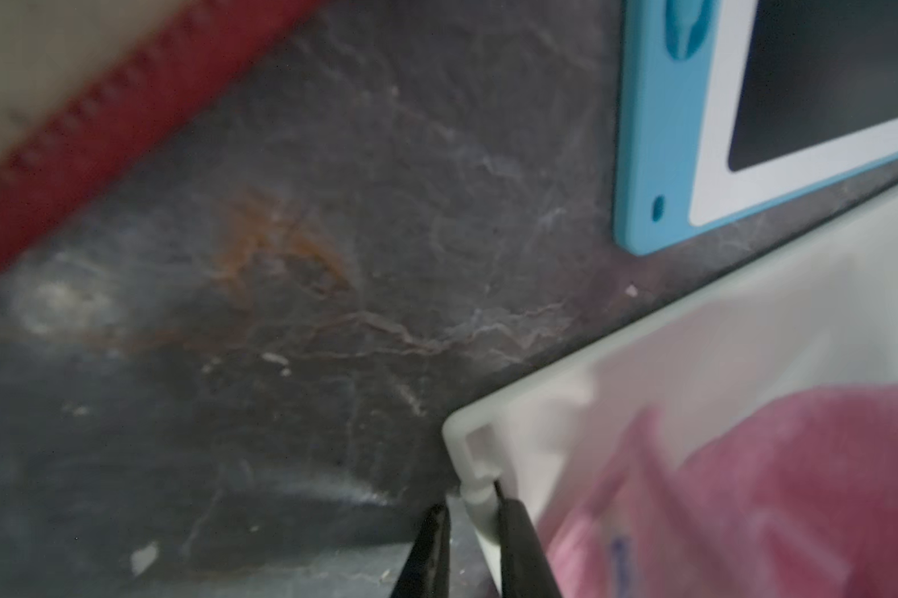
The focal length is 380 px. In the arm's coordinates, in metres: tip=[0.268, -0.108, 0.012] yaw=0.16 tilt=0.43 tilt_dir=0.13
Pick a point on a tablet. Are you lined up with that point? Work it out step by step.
Tablet: pixel (785, 83)
Where the gripper would land: (467, 528)
Gap right in the image ≈ 0.068 m
Gap up in the image ≈ 0.091 m
Image right, in the arm's axes = (cos(yaw), sin(yaw)) = (cos(0.16), sin(0.16)) = (0.987, 0.159)
Image up, in the arm's axes = (-sin(yaw), cos(yaw)) = (-0.159, 0.987)
Move = gap right × image right + gap up × image up = 0.068 × (0.987, 0.159) + 0.091 × (-0.159, 0.987) = (0.053, 0.101) m
Goal = tip + move = (0.268, -0.108) + (0.053, 0.101) = (0.321, -0.007) m
Length of the move = √(0.053² + 0.101²) = 0.114 m
Lined up (within 0.02 m)? 0.114 ≥ 0.02, so no
